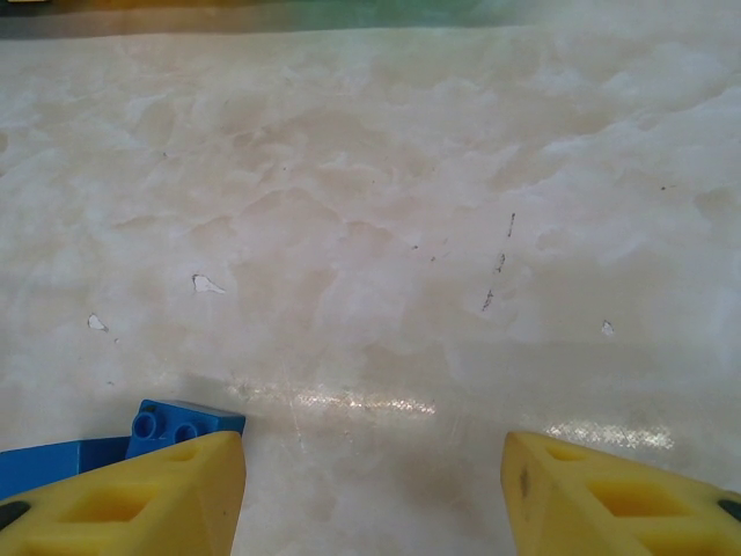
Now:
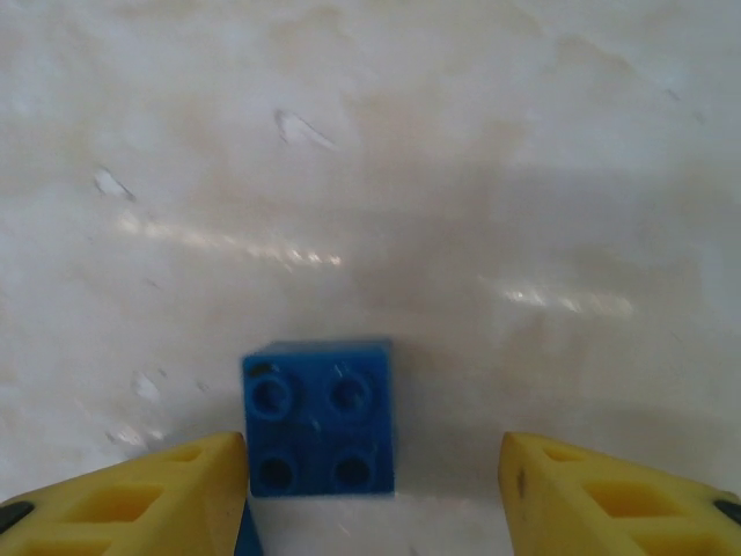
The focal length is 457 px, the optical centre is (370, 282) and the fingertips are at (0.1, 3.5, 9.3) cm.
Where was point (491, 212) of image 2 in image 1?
[313, 324]
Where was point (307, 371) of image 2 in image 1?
[174, 415]
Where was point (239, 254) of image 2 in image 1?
[163, 359]
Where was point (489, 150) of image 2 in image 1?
[310, 286]
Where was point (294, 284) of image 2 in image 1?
[193, 375]
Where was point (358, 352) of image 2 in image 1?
[211, 412]
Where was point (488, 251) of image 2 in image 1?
[310, 350]
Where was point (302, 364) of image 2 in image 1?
[173, 410]
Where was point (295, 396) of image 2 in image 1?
[158, 429]
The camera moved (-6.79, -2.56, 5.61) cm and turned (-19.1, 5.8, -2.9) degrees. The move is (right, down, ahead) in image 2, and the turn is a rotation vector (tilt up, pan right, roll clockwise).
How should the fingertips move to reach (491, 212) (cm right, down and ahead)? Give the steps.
Match in image 1: (313, 324)
Lens distortion: small
Without the rotation = (313, 324) rotated by (19.1, -5.8, 2.9) degrees = (264, 164)
Disparity in x = 264 − 491 = -227 px
Pixels from centre = 264 − 370 = -106 px
Depth = (focal length × move right − pixels from centre × move ahead) / disparity = (457 × (-6.79) − (-106) × 5.61) / (-227) = (-3103.03 − (-594.66)) / (-227) = -2508.37 / (-227) = 11.1 cm
Right of the camera = (x − centre x) × depth / focal length = (491 − 370) × 11.1 / 457 = 2.9 cm
Down from the camera = (y − centre y) × depth / focal length = (212 − 282) × 11.1 / 457 = -1.7 cm
Offset = (right, down, depth) − fingertips = (2.9, -1.7, 11.1) − (0.1, 3.5, 9.3) = (2.8, -5.2, 1.8) cm
Would the fingertips close on that exact spot? no
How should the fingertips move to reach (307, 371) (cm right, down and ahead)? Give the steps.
Match in image 1: (174, 415)
Lens distortion: small
Without the rotation = (174, 415) rotated by (19.1, -5.8, 2.9) degrees = (122, 250)
Disparity in x = 122 − 307 = -185 px
Pixels from centre = 122 − 370 = -248 px
Depth = (focal length × move right − pixels from centre × move ahead) / disparity = (457 × (-6.79) − (-248) × 5.61) / (-185) = (-3103.03 − (-1391.28)) / (-185) = -1711.75 / (-185) = 9.3 cm
Right of the camera = (x − centre x) × depth / focal length = (307 − 370) × 9.3 / 457 = -1.3 cm
Down from the camera = (y − centre y) × depth / focal length = (371 − 282) × 9.3 / 457 = 1.8 cm
Offset = (right, down, depth) − fingertips = (-1.3, 1.8, 9.3) − (0.1, 3.5, 9.3) = (-1.4, -1.7, 0.0) cm
Would the fingertips close on that exact spot? maybe
